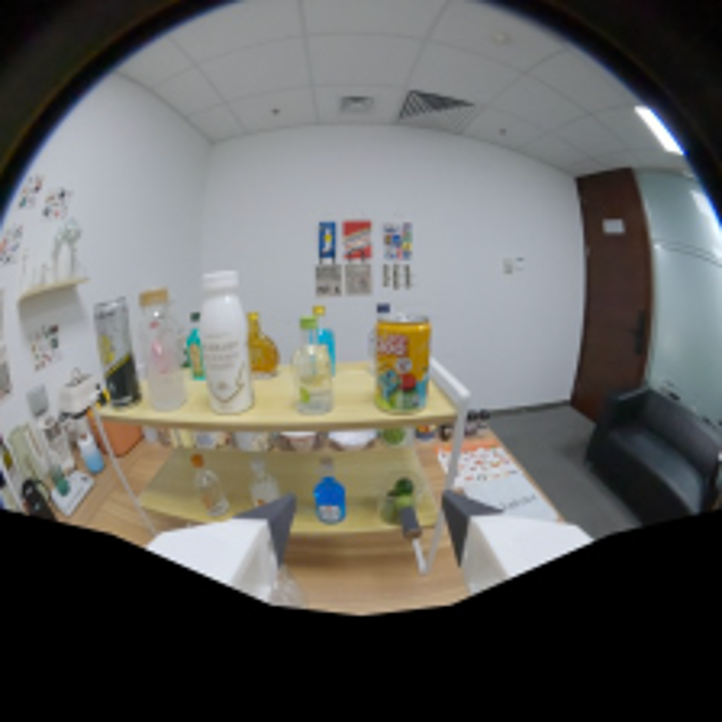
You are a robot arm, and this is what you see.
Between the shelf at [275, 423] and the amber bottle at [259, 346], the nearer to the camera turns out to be the shelf.
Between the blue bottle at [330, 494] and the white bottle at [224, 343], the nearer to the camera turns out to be the white bottle.
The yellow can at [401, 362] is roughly 4.9 centimetres across.
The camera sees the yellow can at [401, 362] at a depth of 26.0 centimetres.
